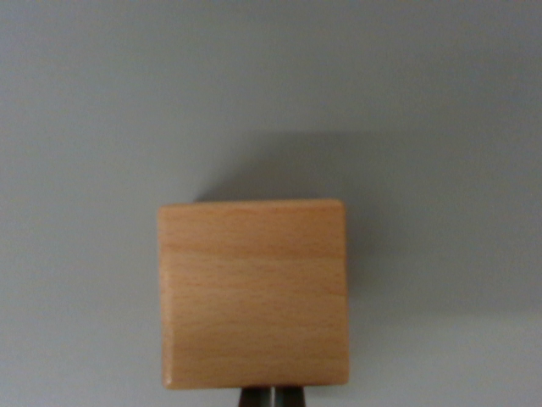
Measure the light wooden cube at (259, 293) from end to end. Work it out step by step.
Real size: about 4.3 cm
Edge pixels: (161, 296), (346, 291)
Size in pixels = sqrt((346 - 161)^2 + (296 - 291)^2) = 185 px
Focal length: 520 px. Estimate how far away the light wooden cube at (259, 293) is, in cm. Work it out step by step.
Distance = focal length * real size / size in pixels = 520 * 4.3 / 185 = 12.1 cm
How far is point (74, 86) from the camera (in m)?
0.16
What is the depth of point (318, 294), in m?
0.12
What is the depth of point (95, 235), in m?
0.16
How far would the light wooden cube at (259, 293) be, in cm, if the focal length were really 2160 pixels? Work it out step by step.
Distance = focal length * real size / size in pixels = 2160 * 4.3 / 185 = 50.2 cm
